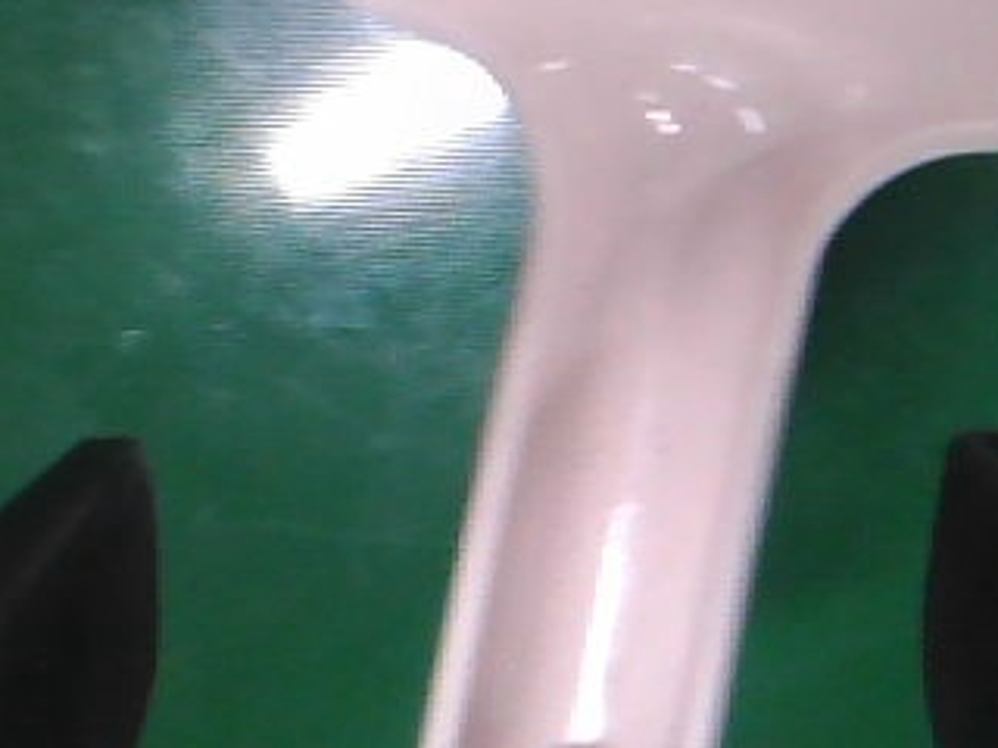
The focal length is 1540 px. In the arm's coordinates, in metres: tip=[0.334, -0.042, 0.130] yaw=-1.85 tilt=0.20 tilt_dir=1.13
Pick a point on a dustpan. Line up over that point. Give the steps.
Dustpan: pixel (628, 534)
Spot straight below the gripper: (616, 342)
Error right in the image ≈ 0.002 m
Error up in the image ≈ -0.019 m
Image right, in the arm's axes = (cos(yaw), sin(yaw)) = (cos(-1.85), sin(-1.85)) = (-0.276, -0.961)
Image up, in the arm's axes = (-sin(yaw), cos(yaw)) = (0.961, -0.276)
Move = error right × image right + error up × image up = 0.002 × (-0.276, -0.961) + (-0.019) × (0.961, -0.276) = (-0.019, 0.003) m
Target = tip + move = (0.334, -0.042) + (-0.019, 0.003) = (0.315, -0.039) m
Distance to move = √((-0.019)² + 0.003²) = 0.019 m
Lined up already (within 0.02 m)? 0.019 < 0.02, so yes
